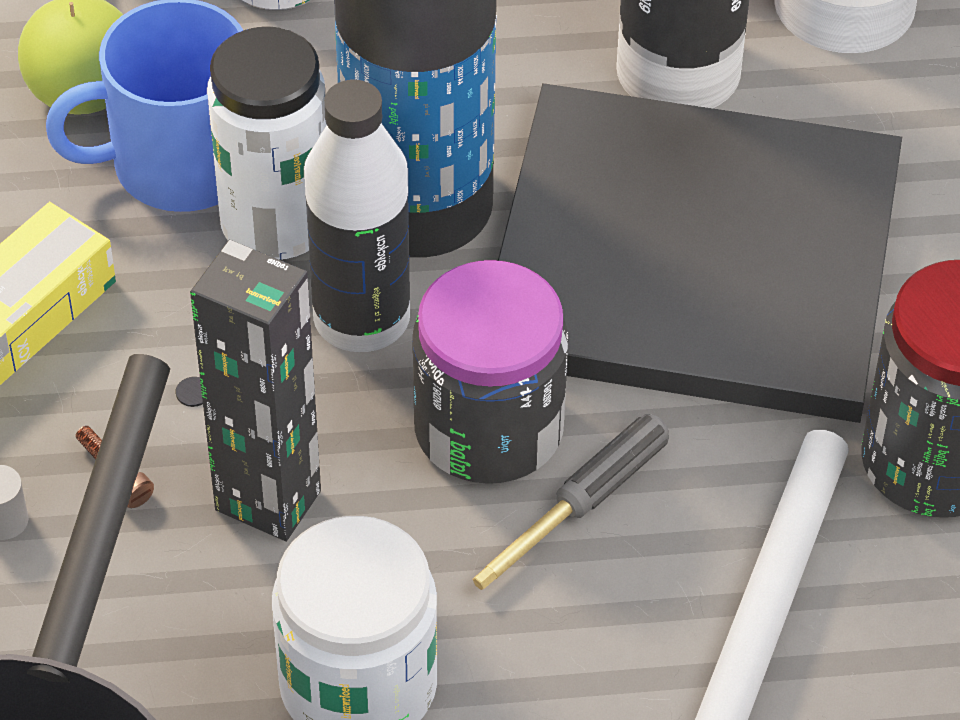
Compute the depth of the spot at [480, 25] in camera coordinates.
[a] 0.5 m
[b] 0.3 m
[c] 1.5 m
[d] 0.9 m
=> c
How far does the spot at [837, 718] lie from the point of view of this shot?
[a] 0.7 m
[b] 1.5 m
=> b
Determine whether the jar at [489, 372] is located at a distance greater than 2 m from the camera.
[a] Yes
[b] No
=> b
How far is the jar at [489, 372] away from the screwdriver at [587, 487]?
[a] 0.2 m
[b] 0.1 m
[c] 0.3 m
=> b
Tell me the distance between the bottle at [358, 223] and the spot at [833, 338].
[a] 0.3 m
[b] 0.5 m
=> a
